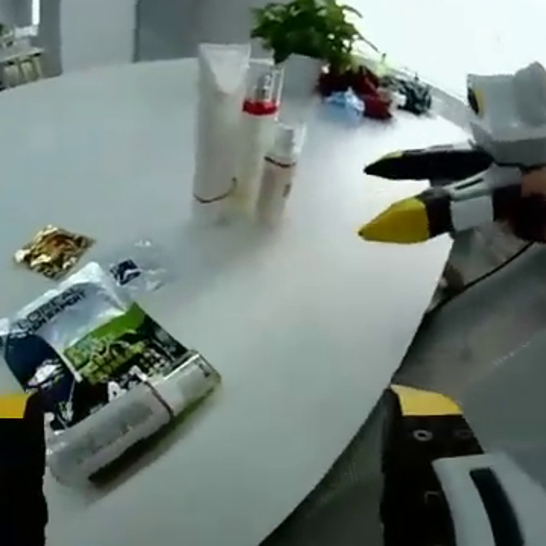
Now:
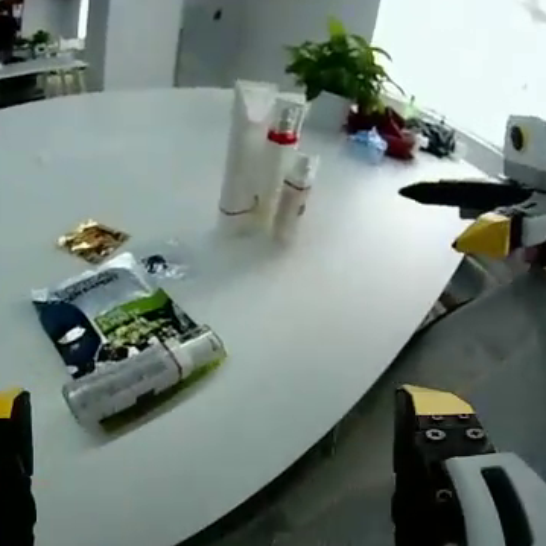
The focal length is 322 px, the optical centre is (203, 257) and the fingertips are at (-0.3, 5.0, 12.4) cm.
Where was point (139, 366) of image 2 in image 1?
[121, 413]
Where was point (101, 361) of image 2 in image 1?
[76, 405]
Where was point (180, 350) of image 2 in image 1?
[166, 384]
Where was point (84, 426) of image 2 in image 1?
[70, 486]
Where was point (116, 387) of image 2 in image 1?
[97, 443]
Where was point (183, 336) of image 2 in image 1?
[168, 363]
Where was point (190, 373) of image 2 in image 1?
[182, 409]
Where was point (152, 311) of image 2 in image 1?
[129, 332]
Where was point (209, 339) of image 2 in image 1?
[197, 365]
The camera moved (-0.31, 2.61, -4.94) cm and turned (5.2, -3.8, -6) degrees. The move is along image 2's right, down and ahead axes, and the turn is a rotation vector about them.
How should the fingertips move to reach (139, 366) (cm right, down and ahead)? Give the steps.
In image 1: (121, 413)
Lens distortion: too large to triangulate
Depth ≈ 21.2 cm
Right of the camera ≈ -4.5 cm
Down from the camera ≈ 7.6 cm
Offset = (right, down, depth) − fingertips = (-4.5, 7.6, 21.2) − (-0.3, 5.0, 12.4) = (-4.2, 2.6, 8.8) cm
Would closing now pinch that exact spot? no
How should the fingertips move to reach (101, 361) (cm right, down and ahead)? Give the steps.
In image 1: (76, 405)
Lens distortion: too large to triangulate
Depth ≈ 24.0 cm
Right of the camera ≈ -8.3 cm
Down from the camera ≈ 8.4 cm
Offset = (right, down, depth) − fingertips = (-8.3, 8.4, 24.0) − (-0.3, 5.0, 12.4) = (-8.0, 3.4, 11.6) cm
Would closing now pinch that exact spot? no
